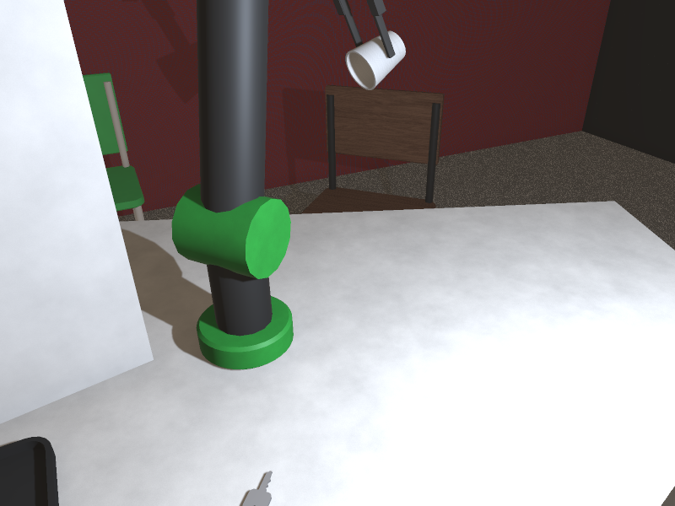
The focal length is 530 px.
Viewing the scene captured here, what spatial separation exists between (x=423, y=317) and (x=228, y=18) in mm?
441

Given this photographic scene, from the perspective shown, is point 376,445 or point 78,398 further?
point 78,398

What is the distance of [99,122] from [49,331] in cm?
186.7

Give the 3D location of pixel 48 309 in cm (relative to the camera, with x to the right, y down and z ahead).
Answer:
(-30.3, 5.9, 55.7)

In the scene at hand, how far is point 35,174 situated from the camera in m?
0.498

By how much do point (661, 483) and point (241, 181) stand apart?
0.504 meters

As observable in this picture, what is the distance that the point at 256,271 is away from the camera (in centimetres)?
58.2

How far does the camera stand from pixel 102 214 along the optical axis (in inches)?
21.67

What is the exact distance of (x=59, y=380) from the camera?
1.959 feet

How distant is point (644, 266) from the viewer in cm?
82.9

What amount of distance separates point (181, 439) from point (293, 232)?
0.463m

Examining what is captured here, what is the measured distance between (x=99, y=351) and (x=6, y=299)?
0.120 meters

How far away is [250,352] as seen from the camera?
0.627 meters

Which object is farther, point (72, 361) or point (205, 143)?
point (72, 361)

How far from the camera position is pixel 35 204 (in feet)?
1.668

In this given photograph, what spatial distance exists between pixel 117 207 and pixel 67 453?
5.205 ft

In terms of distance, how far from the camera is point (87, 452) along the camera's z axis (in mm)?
542

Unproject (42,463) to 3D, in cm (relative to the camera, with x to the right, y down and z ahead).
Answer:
(-29.3, 20.9, 52.8)

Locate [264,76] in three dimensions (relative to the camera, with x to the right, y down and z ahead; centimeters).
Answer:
(-7.5, -18.1, 54.3)

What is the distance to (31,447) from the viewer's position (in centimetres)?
54.2
